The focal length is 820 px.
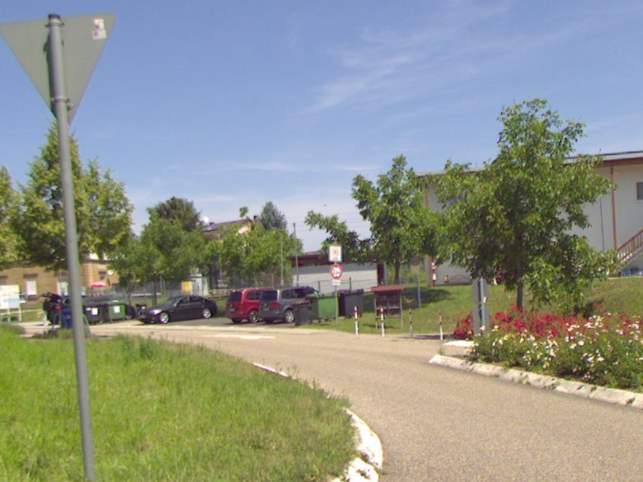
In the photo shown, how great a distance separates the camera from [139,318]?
46.1 m

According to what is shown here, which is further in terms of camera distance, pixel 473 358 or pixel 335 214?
pixel 335 214

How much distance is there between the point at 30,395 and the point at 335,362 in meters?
9.22

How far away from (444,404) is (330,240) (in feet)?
95.9

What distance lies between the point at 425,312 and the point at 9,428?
2844 centimetres

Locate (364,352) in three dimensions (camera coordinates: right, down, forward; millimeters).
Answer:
(1147, 2849, 21461)

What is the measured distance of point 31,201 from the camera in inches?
1181

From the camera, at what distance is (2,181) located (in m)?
38.1

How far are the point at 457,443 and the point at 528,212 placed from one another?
751 inches

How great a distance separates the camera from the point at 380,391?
13104mm

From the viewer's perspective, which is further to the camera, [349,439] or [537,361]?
[537,361]

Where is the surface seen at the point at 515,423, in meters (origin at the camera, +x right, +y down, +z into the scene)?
(2.40, 2.16, 9.89)

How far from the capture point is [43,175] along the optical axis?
1196 inches

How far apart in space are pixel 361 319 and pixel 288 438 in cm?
2783

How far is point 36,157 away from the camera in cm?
3106

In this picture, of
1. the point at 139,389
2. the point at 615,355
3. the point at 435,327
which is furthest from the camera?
the point at 435,327

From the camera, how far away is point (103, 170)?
30520mm

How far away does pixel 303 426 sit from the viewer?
767 cm

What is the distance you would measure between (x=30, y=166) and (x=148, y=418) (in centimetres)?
2300

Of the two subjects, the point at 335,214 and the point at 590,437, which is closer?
the point at 590,437

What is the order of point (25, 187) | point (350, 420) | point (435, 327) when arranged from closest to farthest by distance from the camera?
point (350, 420) < point (25, 187) < point (435, 327)

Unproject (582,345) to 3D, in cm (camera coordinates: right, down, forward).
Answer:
(452, 174, 1397)

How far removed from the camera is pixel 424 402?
468 inches
